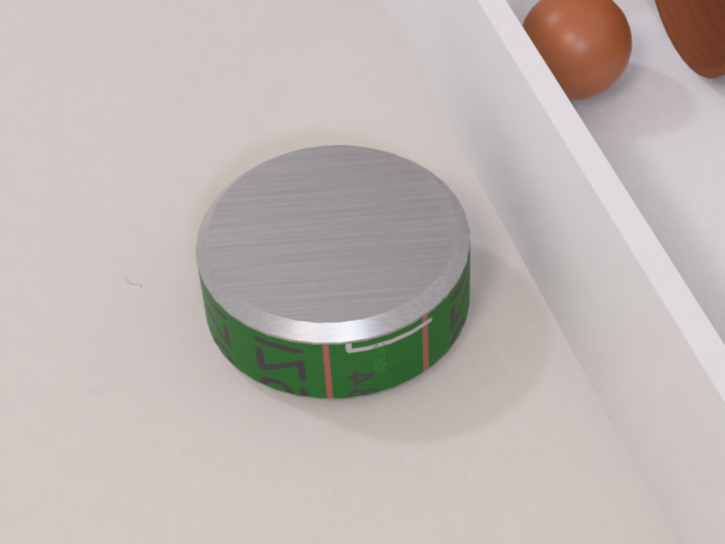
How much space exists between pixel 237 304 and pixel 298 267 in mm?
22

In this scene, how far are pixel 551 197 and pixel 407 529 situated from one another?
0.357 ft

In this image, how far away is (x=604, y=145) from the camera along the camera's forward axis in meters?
0.57

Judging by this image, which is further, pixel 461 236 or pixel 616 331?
pixel 461 236

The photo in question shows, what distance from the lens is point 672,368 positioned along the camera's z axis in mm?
431

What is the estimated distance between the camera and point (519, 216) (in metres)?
0.53

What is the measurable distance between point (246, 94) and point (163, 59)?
0.04 m

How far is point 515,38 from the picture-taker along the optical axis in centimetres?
50.2

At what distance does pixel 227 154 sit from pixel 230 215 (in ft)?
0.25

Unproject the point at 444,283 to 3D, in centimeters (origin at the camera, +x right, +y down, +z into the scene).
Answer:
(2.5, 0.3, 49.1)

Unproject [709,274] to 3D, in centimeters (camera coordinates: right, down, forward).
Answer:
(11.2, 0.1, 52.9)

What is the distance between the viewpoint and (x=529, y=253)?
0.53 meters

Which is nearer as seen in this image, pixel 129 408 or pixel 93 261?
pixel 129 408

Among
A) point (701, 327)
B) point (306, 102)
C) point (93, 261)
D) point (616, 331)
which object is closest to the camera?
point (701, 327)

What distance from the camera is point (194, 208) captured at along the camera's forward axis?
565 mm

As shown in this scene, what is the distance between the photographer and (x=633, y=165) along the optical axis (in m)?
0.57

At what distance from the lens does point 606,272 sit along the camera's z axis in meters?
0.46

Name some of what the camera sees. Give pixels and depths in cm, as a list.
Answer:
- ball (581, 43): 56.1 cm
